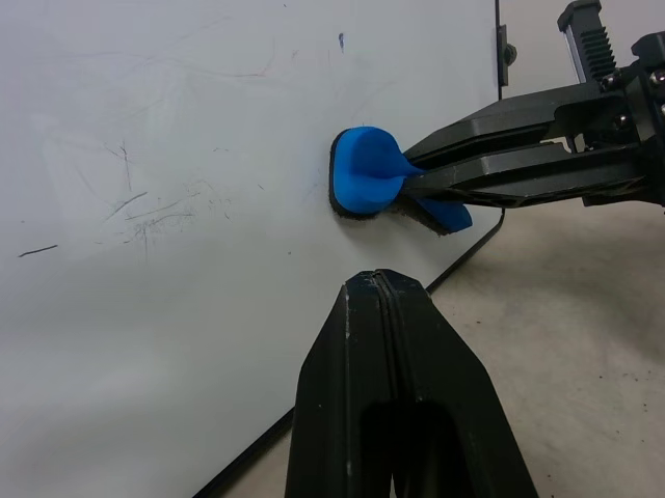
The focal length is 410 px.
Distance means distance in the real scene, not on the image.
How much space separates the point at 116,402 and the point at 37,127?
0.07 metres

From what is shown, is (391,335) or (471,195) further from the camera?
(471,195)

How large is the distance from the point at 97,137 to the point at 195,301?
0.05 meters

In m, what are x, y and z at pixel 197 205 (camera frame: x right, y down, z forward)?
(-0.038, -0.013, 0.116)

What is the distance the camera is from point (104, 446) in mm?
98

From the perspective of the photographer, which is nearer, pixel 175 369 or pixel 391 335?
pixel 391 335

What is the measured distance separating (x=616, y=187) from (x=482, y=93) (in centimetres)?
13.7

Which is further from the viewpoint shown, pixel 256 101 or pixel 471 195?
pixel 471 195

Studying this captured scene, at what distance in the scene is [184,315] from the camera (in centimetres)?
11.3

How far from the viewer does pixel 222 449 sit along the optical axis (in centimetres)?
12.2

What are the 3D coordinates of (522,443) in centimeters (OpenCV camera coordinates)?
(6.9, 7.0, 14.7)

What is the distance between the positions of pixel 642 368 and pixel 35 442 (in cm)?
22.1

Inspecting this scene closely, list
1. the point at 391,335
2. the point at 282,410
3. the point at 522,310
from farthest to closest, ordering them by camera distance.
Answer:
the point at 522,310
the point at 282,410
the point at 391,335

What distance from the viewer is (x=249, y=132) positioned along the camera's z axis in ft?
0.42

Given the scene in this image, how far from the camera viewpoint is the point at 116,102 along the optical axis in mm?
100

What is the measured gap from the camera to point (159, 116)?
0.354ft

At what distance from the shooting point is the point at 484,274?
0.824 feet

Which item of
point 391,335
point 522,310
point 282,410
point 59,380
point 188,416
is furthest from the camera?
point 522,310

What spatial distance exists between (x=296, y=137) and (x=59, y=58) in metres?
0.07

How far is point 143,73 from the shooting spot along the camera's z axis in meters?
0.10

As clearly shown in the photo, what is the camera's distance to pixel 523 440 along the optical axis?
0.485ft

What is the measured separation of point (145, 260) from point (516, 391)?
150 millimetres

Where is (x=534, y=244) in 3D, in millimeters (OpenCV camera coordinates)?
(142, -4, 286)
